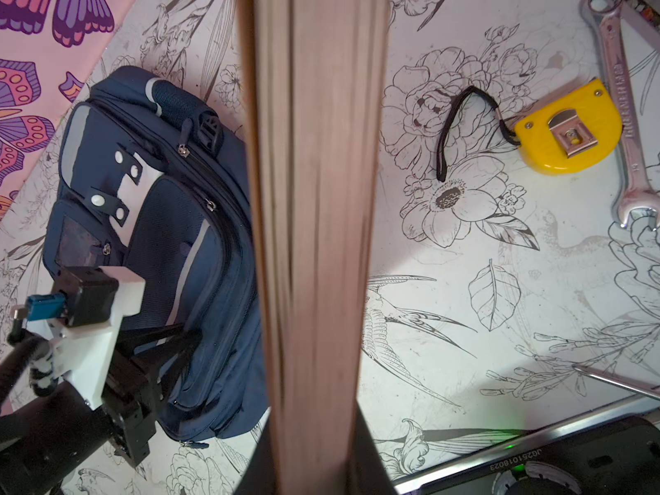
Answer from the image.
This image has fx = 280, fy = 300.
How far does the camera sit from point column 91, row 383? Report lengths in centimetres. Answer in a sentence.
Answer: The estimated depth of point column 91, row 383 from the camera is 18.8 centimeters.
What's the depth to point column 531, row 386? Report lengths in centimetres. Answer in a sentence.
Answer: Point column 531, row 386 has a depth from the camera of 25.5 centimeters.
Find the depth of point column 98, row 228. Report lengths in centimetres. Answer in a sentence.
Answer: Seen from the camera, point column 98, row 228 lies at a depth of 37.0 centimeters.
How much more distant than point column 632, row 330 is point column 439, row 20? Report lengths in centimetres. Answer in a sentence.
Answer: From the viewpoint, point column 439, row 20 is farther than point column 632, row 330 by approximately 3.6 centimeters.
